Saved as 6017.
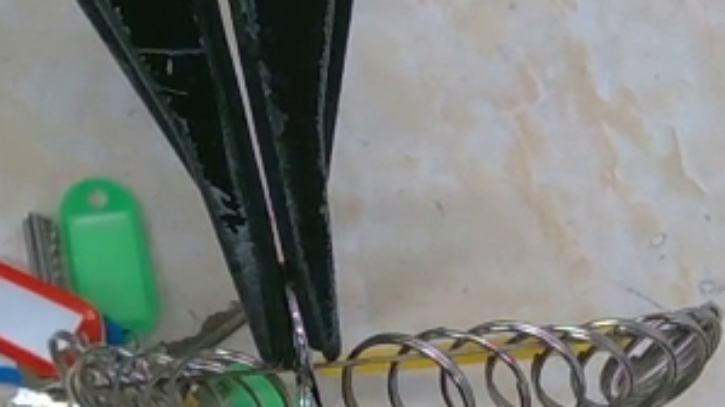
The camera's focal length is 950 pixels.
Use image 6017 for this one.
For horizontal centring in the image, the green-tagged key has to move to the right.
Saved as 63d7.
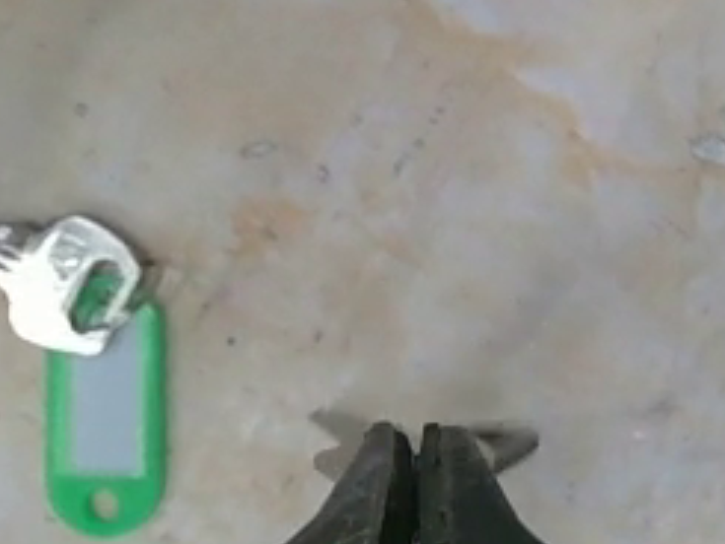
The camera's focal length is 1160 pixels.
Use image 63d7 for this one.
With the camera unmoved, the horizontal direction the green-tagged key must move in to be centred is right.
